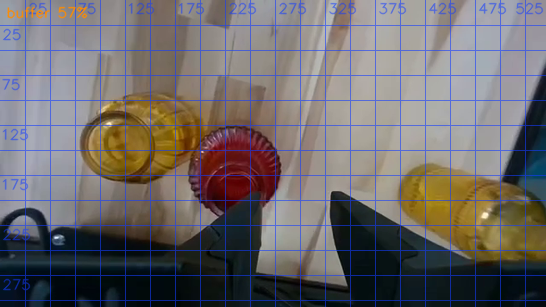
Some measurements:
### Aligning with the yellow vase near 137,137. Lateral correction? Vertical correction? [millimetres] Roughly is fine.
Shift it 83 millimeters left and 14 millimeters up.

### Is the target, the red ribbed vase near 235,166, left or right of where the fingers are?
Easy: left.

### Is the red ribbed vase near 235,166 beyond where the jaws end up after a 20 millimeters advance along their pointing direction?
Yes.

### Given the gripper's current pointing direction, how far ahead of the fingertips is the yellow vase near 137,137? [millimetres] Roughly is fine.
Approximately 45 millimeters.

